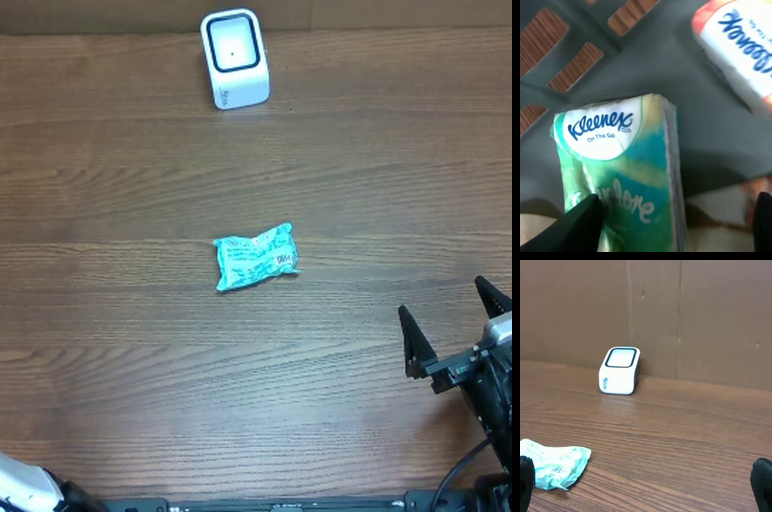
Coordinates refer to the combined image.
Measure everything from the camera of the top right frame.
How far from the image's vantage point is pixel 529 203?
0.425 feet

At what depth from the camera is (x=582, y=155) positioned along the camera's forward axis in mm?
91

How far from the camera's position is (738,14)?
7.9cm

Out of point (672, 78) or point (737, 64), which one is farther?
point (672, 78)

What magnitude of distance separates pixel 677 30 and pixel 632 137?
0.058 metres

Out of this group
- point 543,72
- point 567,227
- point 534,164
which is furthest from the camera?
point 534,164

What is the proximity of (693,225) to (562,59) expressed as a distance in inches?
3.59

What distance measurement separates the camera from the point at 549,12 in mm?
74

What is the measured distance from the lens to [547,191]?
5.01 inches

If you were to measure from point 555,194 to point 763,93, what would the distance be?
11.3cm

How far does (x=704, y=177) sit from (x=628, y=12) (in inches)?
3.13

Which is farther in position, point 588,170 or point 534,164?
point 534,164

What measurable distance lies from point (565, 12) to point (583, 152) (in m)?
0.049

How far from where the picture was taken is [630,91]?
11.4 cm

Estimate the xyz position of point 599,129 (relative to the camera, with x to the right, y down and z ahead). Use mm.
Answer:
(-17, 1, 88)

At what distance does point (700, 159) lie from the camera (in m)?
0.107

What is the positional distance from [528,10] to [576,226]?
0.066 meters

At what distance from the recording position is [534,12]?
7.2 cm

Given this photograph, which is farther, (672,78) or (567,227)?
(672,78)

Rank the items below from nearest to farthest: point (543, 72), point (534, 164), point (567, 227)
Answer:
point (567, 227) → point (543, 72) → point (534, 164)

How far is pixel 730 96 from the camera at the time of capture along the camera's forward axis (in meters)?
0.103

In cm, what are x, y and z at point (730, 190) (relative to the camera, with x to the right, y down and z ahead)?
(3.9, 3.0, 10.1)

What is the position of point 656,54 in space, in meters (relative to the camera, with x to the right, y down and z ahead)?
(0.005, -0.034, 0.109)
